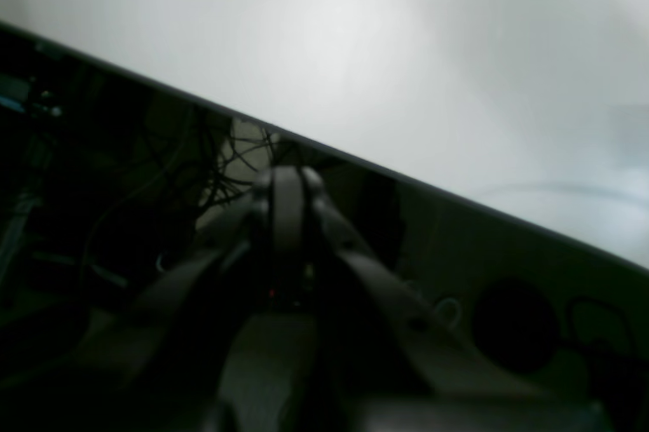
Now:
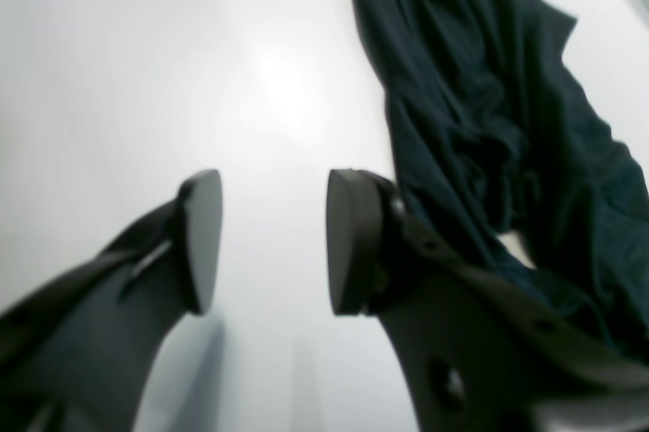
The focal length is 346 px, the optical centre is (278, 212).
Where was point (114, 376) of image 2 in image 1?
on the gripper
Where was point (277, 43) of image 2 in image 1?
out of view
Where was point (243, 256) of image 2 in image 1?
out of view
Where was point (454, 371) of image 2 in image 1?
on the gripper
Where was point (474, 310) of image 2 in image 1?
on the gripper
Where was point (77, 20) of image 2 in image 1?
out of view
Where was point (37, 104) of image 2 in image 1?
out of view
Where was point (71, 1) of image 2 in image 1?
out of view
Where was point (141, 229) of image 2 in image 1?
on the gripper
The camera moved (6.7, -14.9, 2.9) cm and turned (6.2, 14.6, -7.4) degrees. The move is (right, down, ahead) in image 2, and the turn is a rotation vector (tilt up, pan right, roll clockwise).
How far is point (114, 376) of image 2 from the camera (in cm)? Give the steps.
Match in image 1: it moves with the camera, so can't triangulate
Depth by eye: about 7.1 cm
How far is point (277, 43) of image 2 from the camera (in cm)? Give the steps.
Match in image 1: out of view, so can't triangulate
Depth by eye: about 20.7 cm
